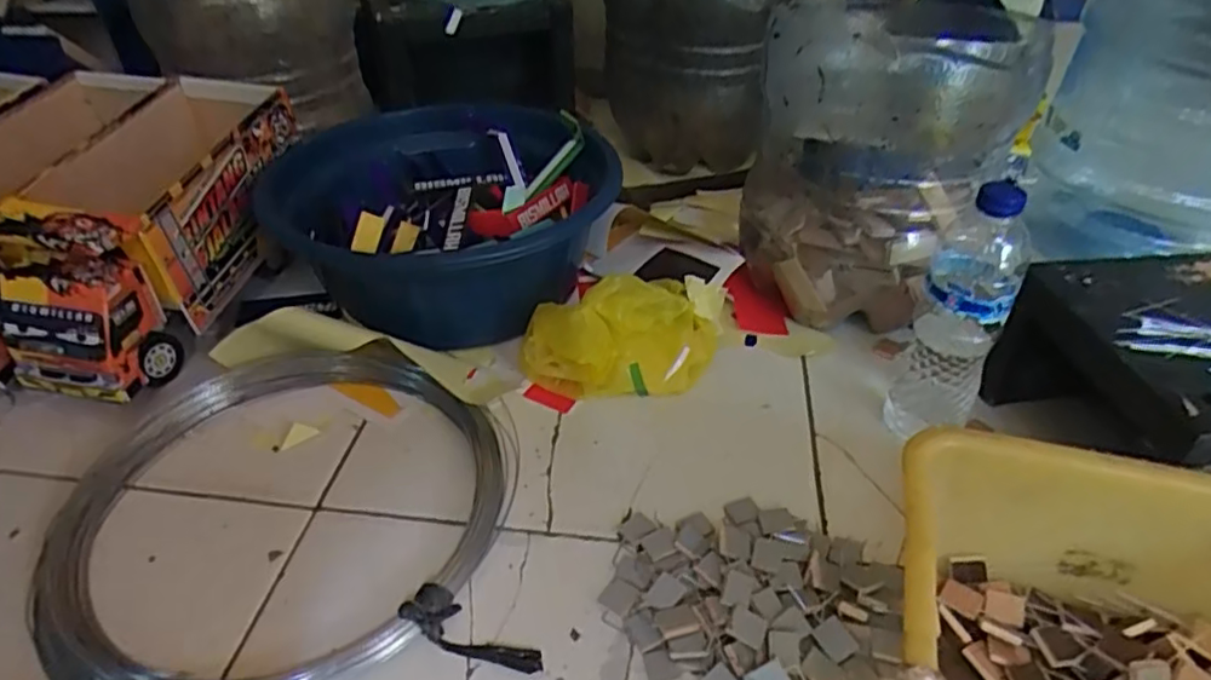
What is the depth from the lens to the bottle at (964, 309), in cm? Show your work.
Edges: (1005, 178), (920, 431)
True size parallel to the image plane ≈ 21.0 cm
Size in the image = √((1005 - 920)² + (431 - 178)²) = 267 px
Focal length ≈ 720 px
Distance from the camera = focal length · true size / size in the image = 720 · 21.0 / 267 = 56.6 cm
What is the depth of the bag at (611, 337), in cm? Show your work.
Edges: (522, 338), (720, 338)
True size parallel to the image plane ≈ 18.1 cm
Size in the image = 720 - 522 = 198 px
Distance from the camera = focal length · true size / size in the image = 720 · 18.1 / 198 = 65.8 cm
